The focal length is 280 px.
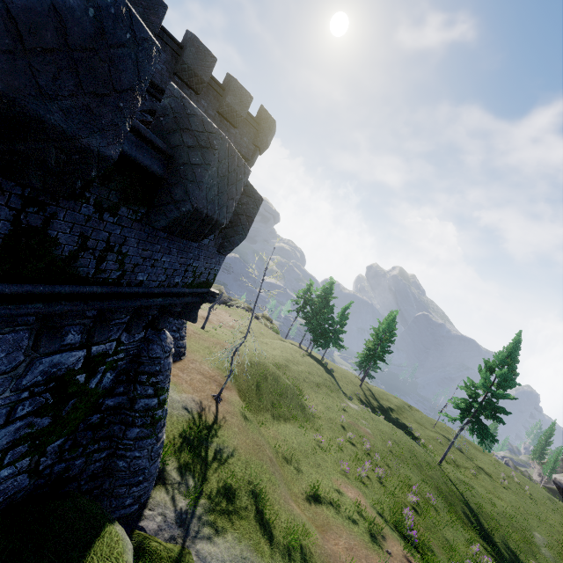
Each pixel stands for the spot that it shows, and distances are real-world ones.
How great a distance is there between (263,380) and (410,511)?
11.8 m

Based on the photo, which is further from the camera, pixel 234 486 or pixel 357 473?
pixel 357 473

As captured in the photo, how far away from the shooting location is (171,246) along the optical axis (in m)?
5.76

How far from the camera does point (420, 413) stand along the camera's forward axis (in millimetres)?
48094

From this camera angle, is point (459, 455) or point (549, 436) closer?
point (459, 455)

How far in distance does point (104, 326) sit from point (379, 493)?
1902 cm

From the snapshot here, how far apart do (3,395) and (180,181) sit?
4.39 meters

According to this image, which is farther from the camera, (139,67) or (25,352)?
(25,352)

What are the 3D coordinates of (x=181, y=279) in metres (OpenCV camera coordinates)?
(-2.38, -0.05, 6.70)

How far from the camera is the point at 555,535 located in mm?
27531

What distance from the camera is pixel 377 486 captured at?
1770 centimetres

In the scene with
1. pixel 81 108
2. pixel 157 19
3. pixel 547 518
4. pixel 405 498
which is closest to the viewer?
pixel 81 108

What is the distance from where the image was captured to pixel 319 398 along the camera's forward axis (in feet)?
91.6

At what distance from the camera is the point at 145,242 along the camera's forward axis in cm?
503

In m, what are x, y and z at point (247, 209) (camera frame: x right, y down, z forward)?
(-0.92, -1.95, 7.65)

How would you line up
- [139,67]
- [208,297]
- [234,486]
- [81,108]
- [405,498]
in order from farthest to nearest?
[405,498] > [234,486] > [208,297] > [139,67] > [81,108]

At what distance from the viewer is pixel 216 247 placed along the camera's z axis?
761 cm

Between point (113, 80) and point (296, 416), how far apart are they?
69.3 feet

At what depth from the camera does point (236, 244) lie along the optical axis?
773cm

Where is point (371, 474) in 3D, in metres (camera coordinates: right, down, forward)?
(6.04, 12.94, 18.86)

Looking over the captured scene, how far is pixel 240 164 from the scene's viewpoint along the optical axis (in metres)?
5.31

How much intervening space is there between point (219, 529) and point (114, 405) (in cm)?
553

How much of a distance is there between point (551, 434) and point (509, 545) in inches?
2528
